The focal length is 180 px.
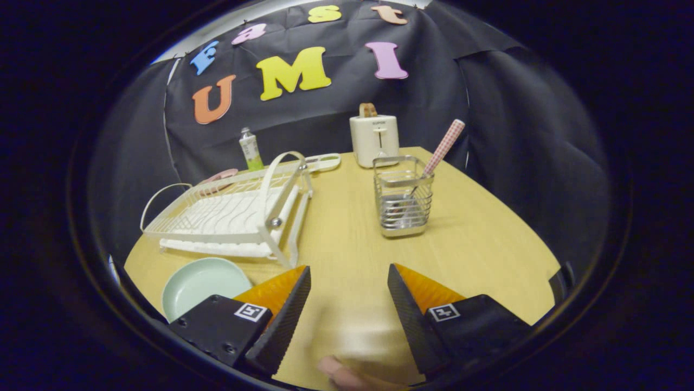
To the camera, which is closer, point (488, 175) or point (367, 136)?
point (367, 136)

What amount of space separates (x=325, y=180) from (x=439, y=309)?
1.468ft

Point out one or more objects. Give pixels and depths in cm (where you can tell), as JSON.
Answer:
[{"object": "toaster", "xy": [374, 138], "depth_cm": 43.5}, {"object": "spoon", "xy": [442, 149], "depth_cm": 17.0}, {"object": "white dish rack", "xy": [233, 212], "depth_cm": 34.0}, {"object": "wooden table", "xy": [352, 239], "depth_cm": 25.6}, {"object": "pale green plate", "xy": [203, 282]}, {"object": "wire basket", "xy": [403, 203]}]

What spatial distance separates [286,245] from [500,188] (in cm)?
83.7

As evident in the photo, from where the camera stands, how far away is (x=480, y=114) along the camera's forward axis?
1.835 feet

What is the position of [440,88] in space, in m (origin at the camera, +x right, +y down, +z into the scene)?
(0.439, -0.637, 0.600)

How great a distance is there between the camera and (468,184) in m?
0.36

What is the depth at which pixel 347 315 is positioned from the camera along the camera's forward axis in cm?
13.9

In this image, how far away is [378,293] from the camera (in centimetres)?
16.4

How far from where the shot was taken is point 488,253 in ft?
0.58

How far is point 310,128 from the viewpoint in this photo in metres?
0.71

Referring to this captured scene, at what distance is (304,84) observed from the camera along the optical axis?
593 millimetres

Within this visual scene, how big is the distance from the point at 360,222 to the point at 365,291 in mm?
141

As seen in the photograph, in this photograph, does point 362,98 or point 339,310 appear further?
point 362,98

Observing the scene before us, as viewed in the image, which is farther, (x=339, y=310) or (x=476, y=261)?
(x=476, y=261)

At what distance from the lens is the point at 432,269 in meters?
0.18

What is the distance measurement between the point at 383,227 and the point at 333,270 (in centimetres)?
9.5

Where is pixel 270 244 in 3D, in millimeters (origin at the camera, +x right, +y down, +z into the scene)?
(-91, 57, 174)
